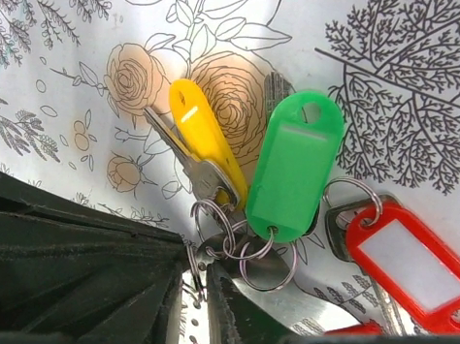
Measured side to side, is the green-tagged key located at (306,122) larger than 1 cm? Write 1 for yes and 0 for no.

1

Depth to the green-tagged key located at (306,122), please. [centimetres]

11.3 cm.

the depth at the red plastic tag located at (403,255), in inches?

4.4 in.

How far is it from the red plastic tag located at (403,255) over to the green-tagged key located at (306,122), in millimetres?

49 mm.

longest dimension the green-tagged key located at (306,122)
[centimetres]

4.6 cm.

